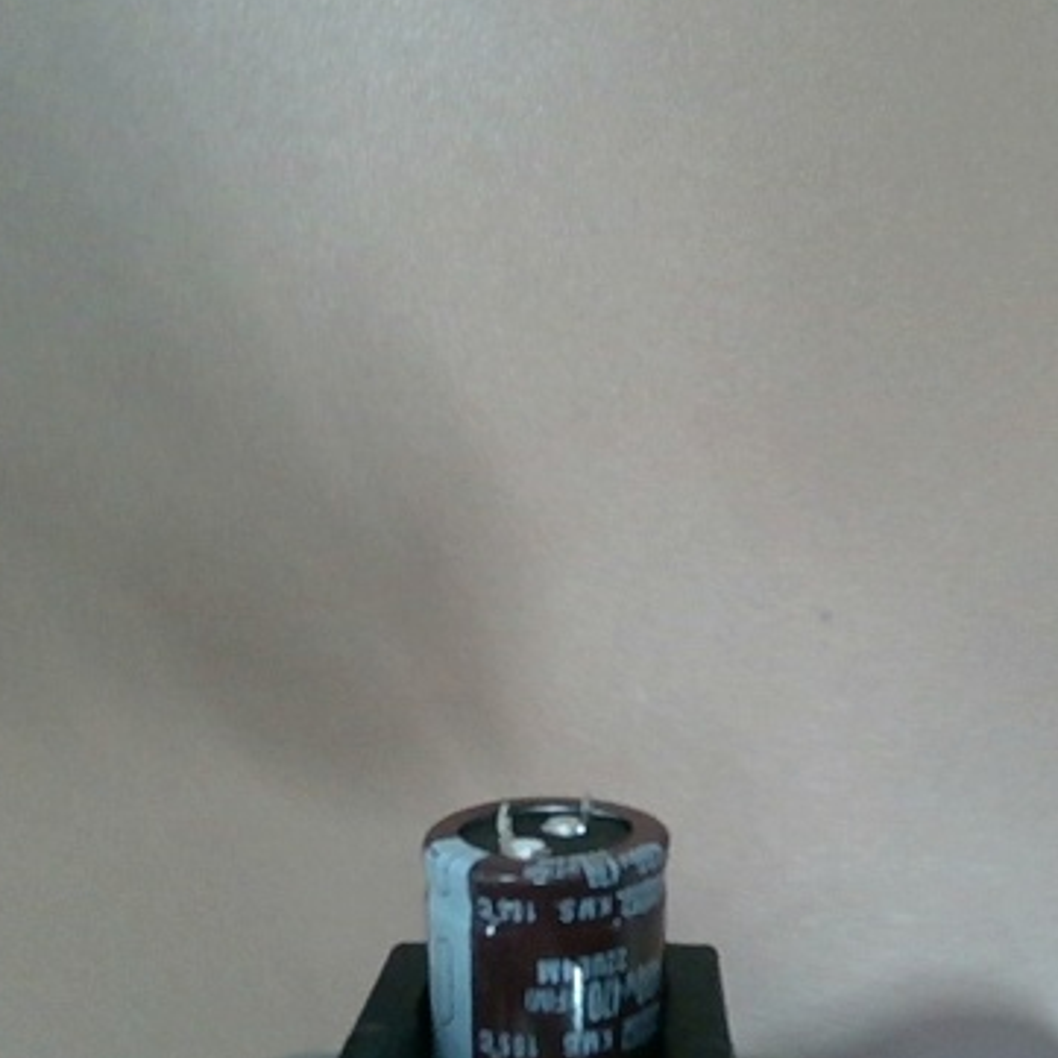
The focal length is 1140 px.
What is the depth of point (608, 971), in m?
0.130
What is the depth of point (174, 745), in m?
0.211
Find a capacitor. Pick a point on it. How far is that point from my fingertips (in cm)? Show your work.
Where the fingertips would meet: pixel (550, 1051), depth: about 16.4 cm
Capacitor: pixel (549, 1024), depth: about 12.9 cm
Forward = object depth - fingertip depth = 12.9 - 16.4 = -3.5 cm
Right of the fingertips: about 0.2 cm
Down from the fingertips: about -1.7 cm
Total distance = sqrt(forward^2 + right^2 + down^2) = sqrt((-3.5)^2 + 0.2^2 + (-1.7)^2) = 3.9 cm
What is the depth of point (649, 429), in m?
0.214
